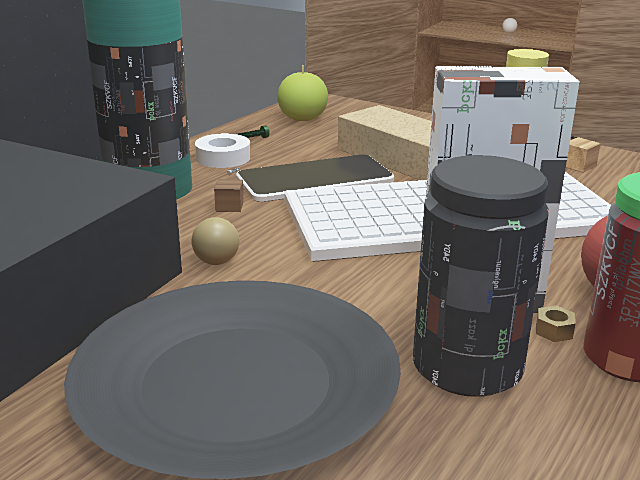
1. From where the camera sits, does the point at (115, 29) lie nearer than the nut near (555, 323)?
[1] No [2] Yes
1
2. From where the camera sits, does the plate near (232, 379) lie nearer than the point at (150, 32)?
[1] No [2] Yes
2
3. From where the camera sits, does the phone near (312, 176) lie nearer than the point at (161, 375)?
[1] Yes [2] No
2
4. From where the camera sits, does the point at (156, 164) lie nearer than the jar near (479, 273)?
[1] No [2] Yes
1
